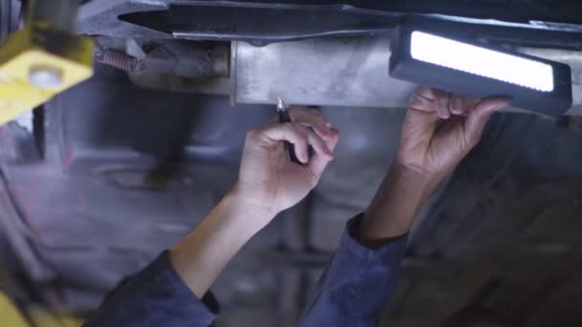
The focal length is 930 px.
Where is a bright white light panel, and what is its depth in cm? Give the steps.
Location: (481, 61)
Edges: (411, 42), (552, 80)
Apparent size = √((552 - 411)² + (80 - 42)²) = 146 px
Physical size ≈ 15.8 cm
Depth = focal length · physical size / apparent size = 930 · 15.8 / 146 = 100.6 cm
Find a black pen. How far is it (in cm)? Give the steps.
Location: (282, 119)
Edges: (279, 98), (295, 163)
Apparent size = √((295 - 279)² + (163 - 98)²) = 67 px
Physical size ≈ 8.2 cm
Depth = focal length · physical size / apparent size = 930 · 8.2 / 67 = 113.8 cm
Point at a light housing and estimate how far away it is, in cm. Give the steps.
Location: (480, 71)
Edges: (391, 48), (571, 94)
Apparent size = √((571 - 391)² + (94 - 48)²) = 186 px
Physical size ≈ 19.9 cm
Depth = focal length · physical size / apparent size = 930 · 19.9 / 186 = 99.5 cm
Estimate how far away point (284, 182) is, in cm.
118.2
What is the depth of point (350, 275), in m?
1.189
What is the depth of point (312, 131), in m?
1.133
